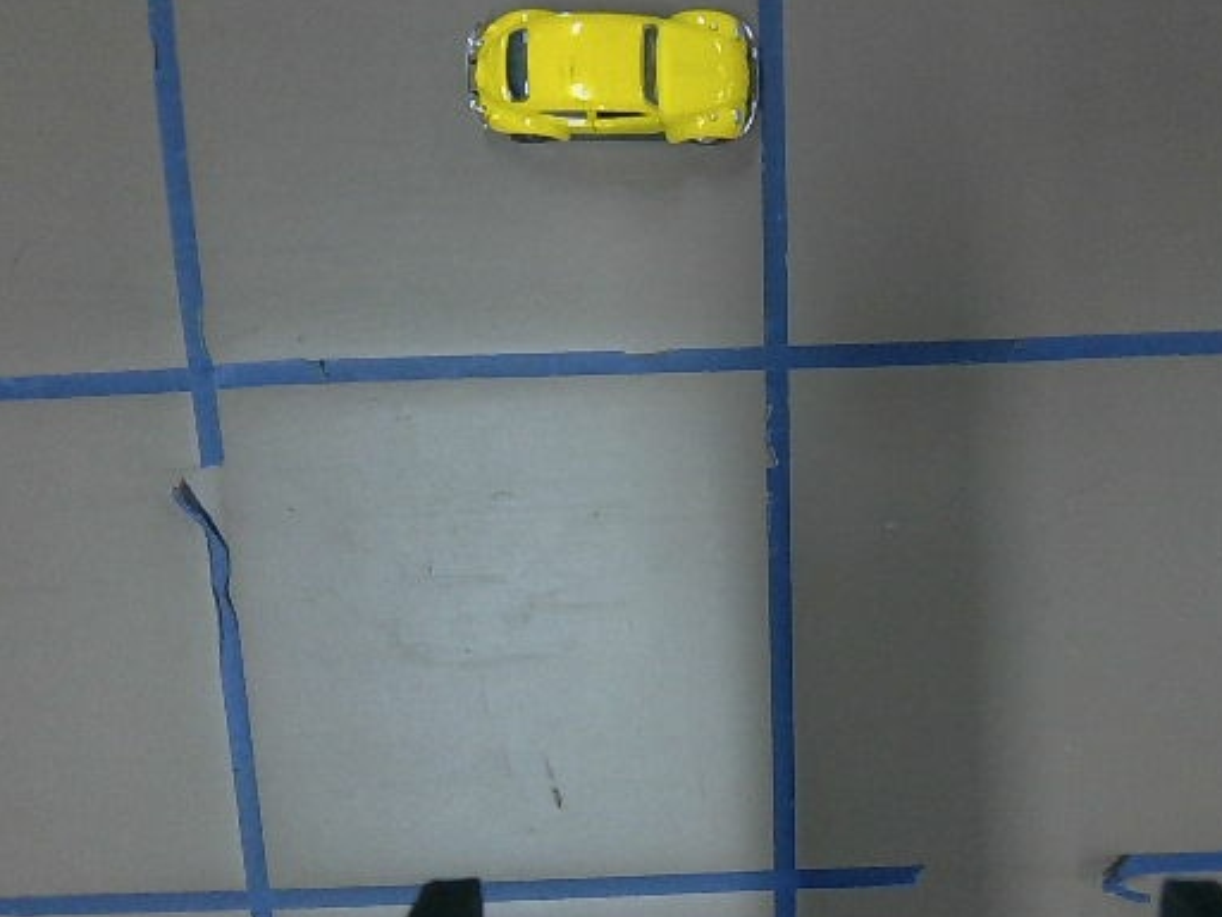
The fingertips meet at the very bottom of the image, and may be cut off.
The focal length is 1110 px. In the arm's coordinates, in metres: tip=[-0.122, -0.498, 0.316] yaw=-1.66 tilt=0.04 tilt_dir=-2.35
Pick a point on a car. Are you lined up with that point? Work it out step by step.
Car: pixel (547, 75)
Going straight down, the gripper lands at: (740, 540)
Gap right in the image: about -0.071 m
Gap up in the image: about 0.185 m
Image right, in the arm's axes = (cos(yaw), sin(yaw)) = (cos(-1.66), sin(-1.66)) = (-0.089, -0.996)
Image up, in the arm's axes = (-sin(yaw), cos(yaw)) = (0.996, -0.089)
Move = gap right * image right + gap up * image up = -0.071 * (-0.089, -0.996) + 0.185 * (0.996, -0.089) = (0.191, 0.054) m
Target = tip + move = (-0.122, -0.498) + (0.191, 0.054) = (0.069, -0.444) m
Length of the move = sqrt(0.191^2 + 0.054^2) = 0.198 m
Lined up (within 0.02 m)? 0.198 >= 0.02, so no
